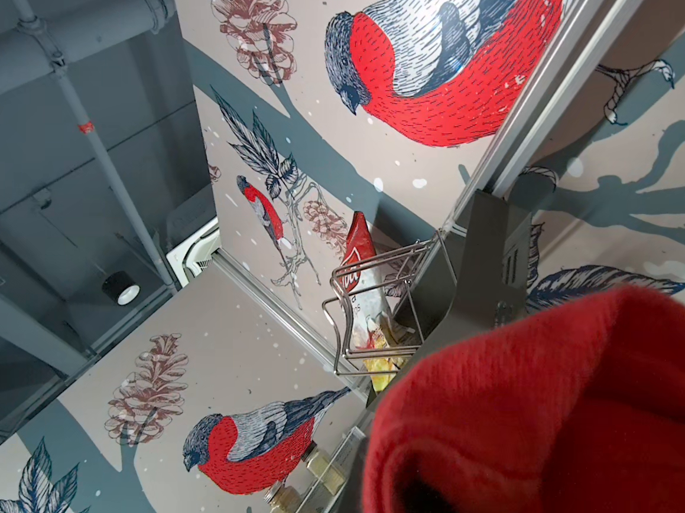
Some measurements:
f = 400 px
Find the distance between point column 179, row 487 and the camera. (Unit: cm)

96.2

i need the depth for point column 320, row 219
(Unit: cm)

74.2

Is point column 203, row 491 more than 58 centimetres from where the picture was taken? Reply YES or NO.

YES.

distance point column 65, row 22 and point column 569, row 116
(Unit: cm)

202.5

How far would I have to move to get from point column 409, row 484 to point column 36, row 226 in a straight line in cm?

376.8

